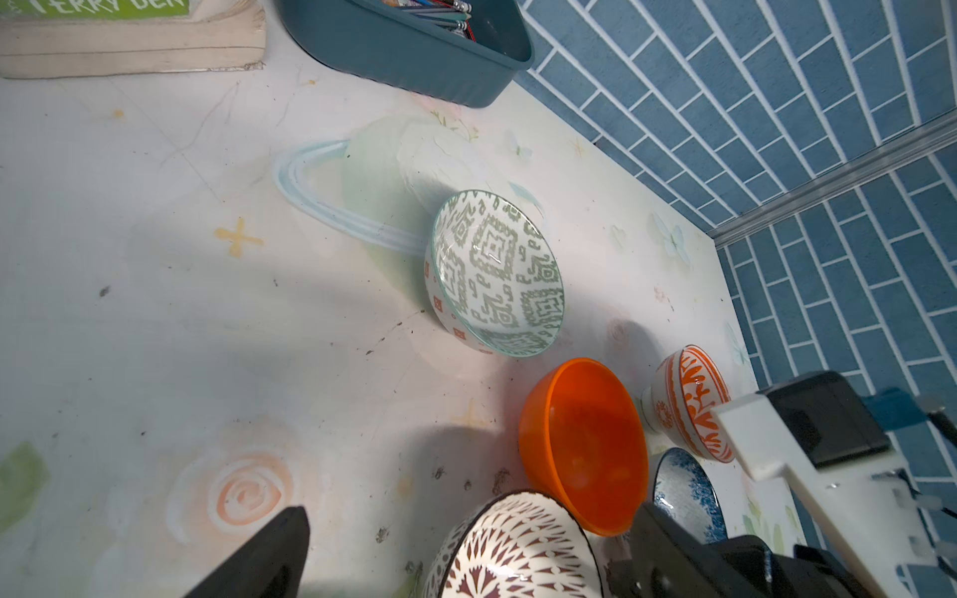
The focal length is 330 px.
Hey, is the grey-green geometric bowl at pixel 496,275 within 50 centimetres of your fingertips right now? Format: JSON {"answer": true}
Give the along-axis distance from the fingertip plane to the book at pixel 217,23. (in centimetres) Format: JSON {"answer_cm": 18.5}
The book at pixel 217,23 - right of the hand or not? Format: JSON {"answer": false}
